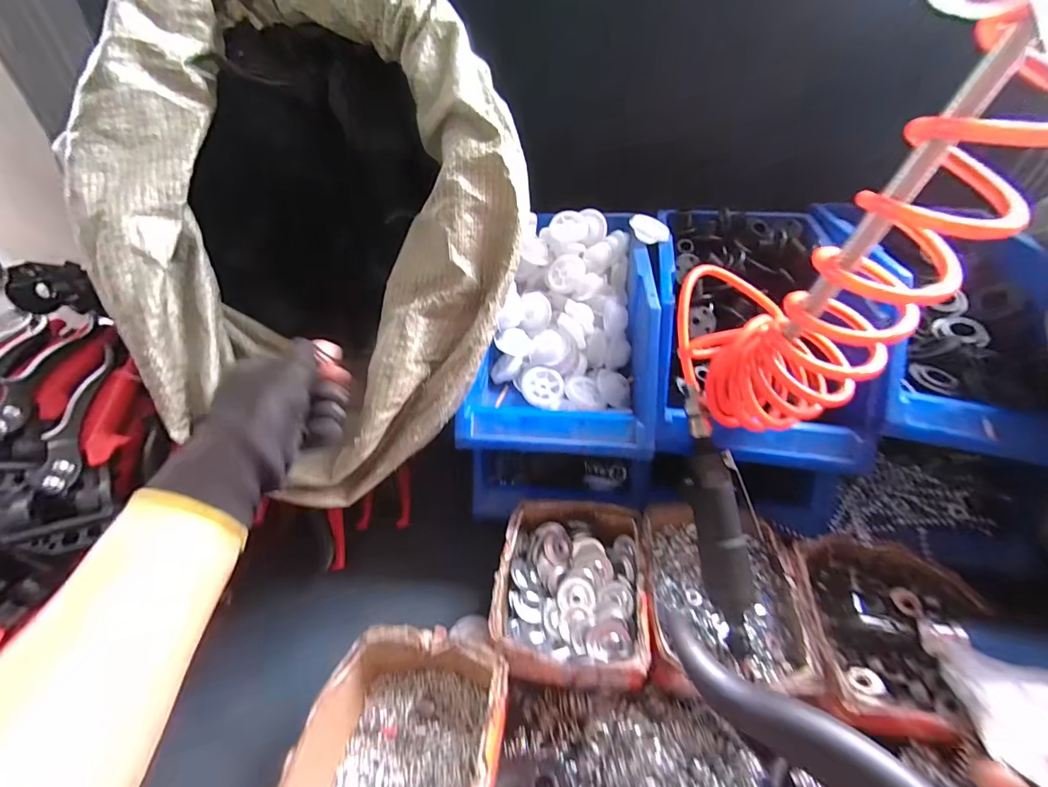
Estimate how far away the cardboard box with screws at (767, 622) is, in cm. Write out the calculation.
Opposite edges: (686, 504), (686, 698)
Physical size parallel to the image plane ≈ 18.6 cm
Apparent size = 698 - 504 = 194 px
Focal length ≈ 440 px
Distance = focal length * physical size / apparent size = 440 * 18.6 / 194 = 42.2 cm
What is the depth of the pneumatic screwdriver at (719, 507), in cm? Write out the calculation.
Opposite edges: (691, 386), (743, 658)
Physical size parallel to the image plane ≈ 24.7 cm
Apparent size = sqrt((743 - 691)^2 + (658 - 386)^2) = 277 px
Distance = focal length * physical size / apparent size = 440 * 24.7 / 277 = 39.2 cm
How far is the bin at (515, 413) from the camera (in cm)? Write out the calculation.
Opposite edges: (631, 238), (631, 460)
Physical size parallel to the image plane ≈ 26.0 cm
Apparent size = 460 - 238 = 222 px
Distance = focal length * physical size / apparent size = 440 * 26.0 / 222 = 51.5 cm
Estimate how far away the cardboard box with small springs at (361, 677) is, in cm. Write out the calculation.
Opposite edges: (285, 759), (500, 757)
Physical size parallel to the image plane ≈ 16.8 cm
Apparent size = sqrt((500 - 285)^2 + (759 - 757)^2) = 215 px
Distance = focal length * physical size / apparent size = 440 * 16.8 / 215 = 34.4 cm
